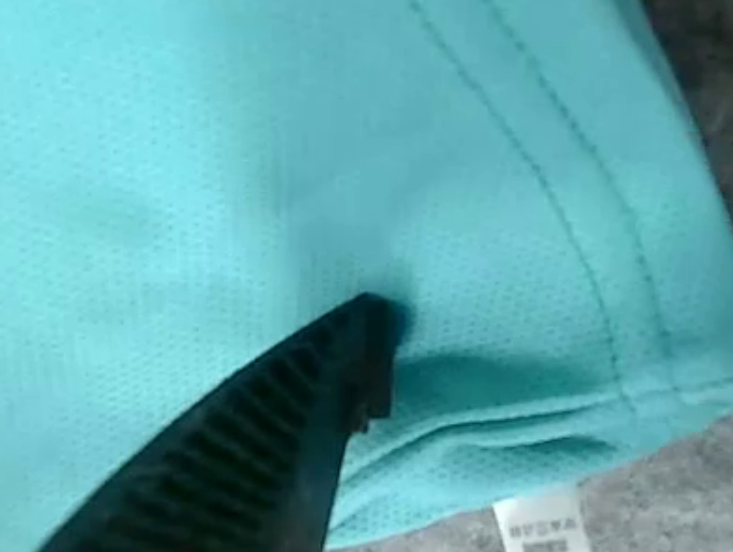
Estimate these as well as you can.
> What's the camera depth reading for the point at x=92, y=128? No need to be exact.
Roughly 12 cm from the viewpoint.
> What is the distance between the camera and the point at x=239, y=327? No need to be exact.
Looks like 13 cm.
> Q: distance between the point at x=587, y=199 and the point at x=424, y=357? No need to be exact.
Just about 3 cm.
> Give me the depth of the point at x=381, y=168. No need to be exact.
Its depth is about 11 cm.
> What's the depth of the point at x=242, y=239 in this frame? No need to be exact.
I'd estimate 12 cm.
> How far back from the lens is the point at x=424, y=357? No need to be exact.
Approximately 13 cm.
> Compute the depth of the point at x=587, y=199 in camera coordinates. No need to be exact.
That's 11 cm.
